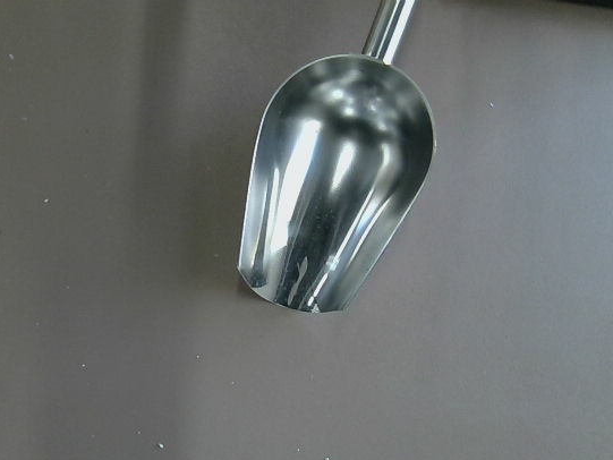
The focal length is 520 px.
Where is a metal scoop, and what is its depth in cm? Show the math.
Position in the image: (335, 216)
Endpoints: (260, 128), (426, 175)
Span in the image = sqrt((426 - 260)^2 + (175 - 128)^2) = 173 px
Actual span ≈ 9.8 cm
Distance from the camera = focal length * actual span / span in the image = 520 * 9.8 / 173 = 29.5 cm
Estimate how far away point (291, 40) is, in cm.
33.2
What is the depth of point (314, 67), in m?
0.29
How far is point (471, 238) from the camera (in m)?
0.33
